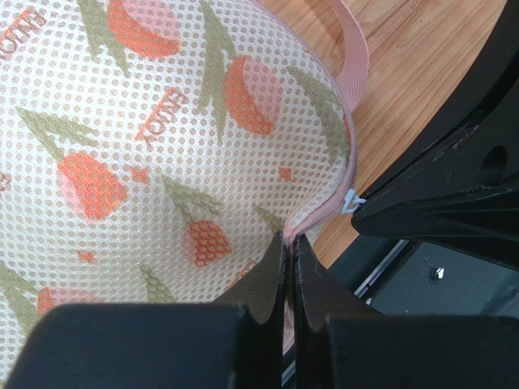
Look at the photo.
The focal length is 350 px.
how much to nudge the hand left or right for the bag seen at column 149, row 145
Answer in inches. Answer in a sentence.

The arm's lateral step to align the jaws with the bag is 2.0 inches left.

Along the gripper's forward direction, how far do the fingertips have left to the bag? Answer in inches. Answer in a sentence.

The fingertips would draw level with the bag after a forward move of 0.5 inches.

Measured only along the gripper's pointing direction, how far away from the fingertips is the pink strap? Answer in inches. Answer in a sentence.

Along the gripper's pointing direction, the pink strap lies ahead of the fingertips by 3.3 inches.

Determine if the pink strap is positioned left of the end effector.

no

